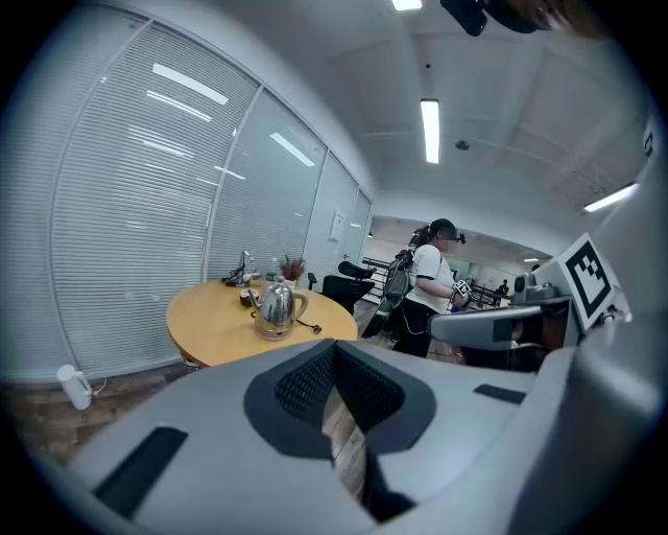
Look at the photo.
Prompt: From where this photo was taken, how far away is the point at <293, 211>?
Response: Around 160 cm

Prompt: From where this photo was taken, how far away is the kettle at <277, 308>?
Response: Around 55 cm

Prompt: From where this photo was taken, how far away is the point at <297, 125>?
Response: Around 129 cm

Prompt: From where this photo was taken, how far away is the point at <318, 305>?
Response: Around 100 cm

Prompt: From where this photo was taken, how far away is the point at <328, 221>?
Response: Around 220 cm

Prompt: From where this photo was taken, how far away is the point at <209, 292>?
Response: Around 76 cm

